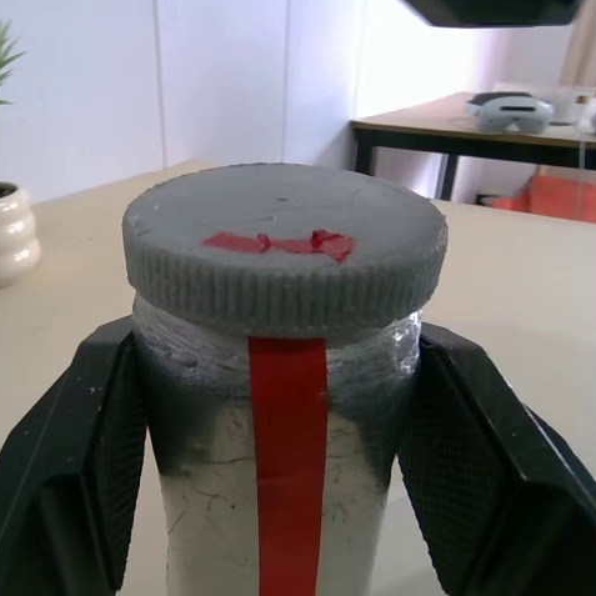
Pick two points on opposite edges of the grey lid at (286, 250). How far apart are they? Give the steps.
Physical span ≈ 4.4 cm
Edge pixels: (125, 250), (444, 250)
Span in the image = 444 - 125 = 319 px
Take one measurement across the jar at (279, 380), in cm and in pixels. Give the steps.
Physical span ≈ 4.2 cm
Edge pixels: (143, 380), (414, 380)
Span in the image = 414 - 143 = 271 px
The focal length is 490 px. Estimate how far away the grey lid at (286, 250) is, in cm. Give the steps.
Distance from the camera = focal length · physical span / span in the image = 490 · 4.4 / 319 = 6.8 cm
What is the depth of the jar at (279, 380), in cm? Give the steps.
Distance from the camera = focal length · physical span / span in the image = 490 · 4.2 / 271 = 7.6 cm
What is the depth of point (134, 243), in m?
0.067
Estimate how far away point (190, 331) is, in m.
0.066
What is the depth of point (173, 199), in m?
0.080
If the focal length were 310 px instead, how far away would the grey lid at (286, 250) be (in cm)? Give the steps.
Distance from the camera = focal length · physical span / span in the image = 310 · 4.4 / 319 = 4.3 cm
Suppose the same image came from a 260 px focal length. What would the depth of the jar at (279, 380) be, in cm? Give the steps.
Distance from the camera = focal length · physical span / span in the image = 260 · 4.2 / 271 = 4.0 cm
